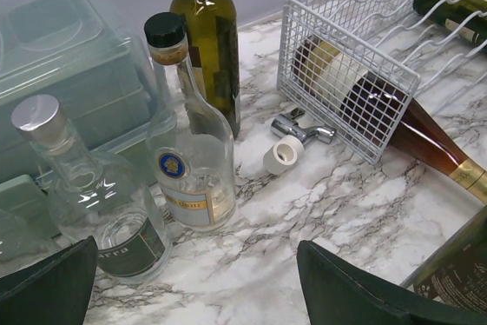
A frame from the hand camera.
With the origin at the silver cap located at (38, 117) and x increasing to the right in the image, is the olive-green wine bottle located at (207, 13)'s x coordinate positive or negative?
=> positive
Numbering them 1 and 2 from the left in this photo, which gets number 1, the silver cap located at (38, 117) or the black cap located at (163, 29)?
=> the silver cap
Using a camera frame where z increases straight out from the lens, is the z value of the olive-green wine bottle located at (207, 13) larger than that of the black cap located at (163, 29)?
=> yes
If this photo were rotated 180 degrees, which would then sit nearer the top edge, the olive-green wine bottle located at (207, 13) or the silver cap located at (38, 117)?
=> the silver cap
